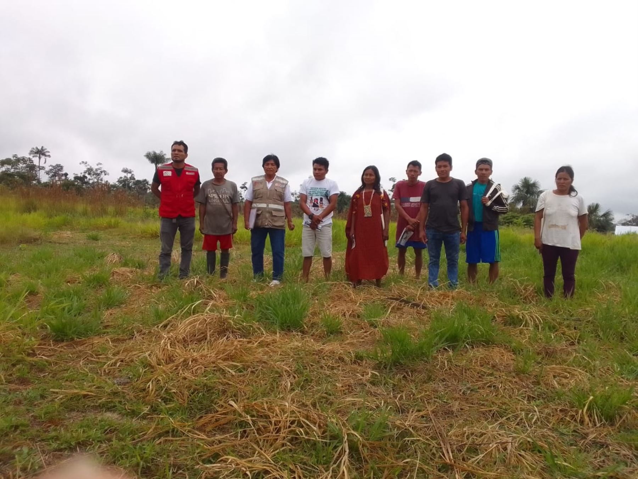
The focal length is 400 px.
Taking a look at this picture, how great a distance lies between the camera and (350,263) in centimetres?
448

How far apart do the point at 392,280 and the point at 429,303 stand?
0.97m

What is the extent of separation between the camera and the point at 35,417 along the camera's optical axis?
6.23 feet

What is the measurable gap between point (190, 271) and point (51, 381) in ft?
8.88

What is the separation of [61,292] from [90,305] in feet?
1.18

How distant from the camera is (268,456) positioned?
166 centimetres

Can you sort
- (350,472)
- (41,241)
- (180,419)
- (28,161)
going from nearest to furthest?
(350,472) < (180,419) < (41,241) < (28,161)

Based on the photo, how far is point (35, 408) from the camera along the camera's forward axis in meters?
1.96

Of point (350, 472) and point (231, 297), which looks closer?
point (350, 472)

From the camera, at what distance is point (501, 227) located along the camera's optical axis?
13125mm

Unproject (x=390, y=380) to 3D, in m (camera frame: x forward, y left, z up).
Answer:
(2.33, -0.42, -0.83)

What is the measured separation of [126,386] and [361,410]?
1.30 m

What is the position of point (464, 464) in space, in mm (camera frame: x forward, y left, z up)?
(1668, -612, -948)

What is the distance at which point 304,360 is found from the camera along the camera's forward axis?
250 cm

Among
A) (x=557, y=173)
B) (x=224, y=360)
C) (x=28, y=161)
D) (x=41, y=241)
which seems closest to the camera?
(x=224, y=360)

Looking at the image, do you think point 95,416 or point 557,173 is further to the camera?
point 557,173

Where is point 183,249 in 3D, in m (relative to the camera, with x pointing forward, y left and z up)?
(4.51, 1.54, -0.11)

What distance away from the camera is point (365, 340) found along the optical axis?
116 inches

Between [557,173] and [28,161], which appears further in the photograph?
[28,161]

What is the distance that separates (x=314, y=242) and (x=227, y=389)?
2.62 m

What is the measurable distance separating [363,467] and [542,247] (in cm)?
327

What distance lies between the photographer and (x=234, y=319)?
2.97 metres

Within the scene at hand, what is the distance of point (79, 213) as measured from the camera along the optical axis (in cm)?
1111
